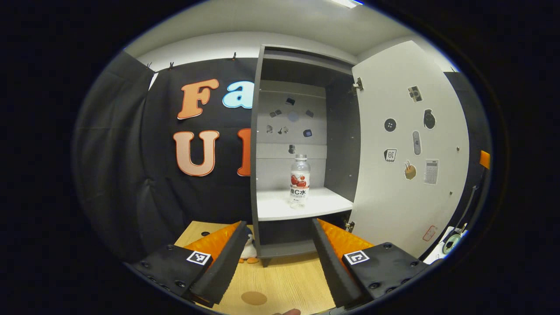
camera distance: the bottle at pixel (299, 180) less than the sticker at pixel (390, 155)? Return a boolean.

False

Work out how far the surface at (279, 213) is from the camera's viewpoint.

The surface at (279, 213) is at a depth of 40.3 centimeters.

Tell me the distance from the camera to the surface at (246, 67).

The camera is separated from the surface at (246, 67) by 80.2 centimeters.

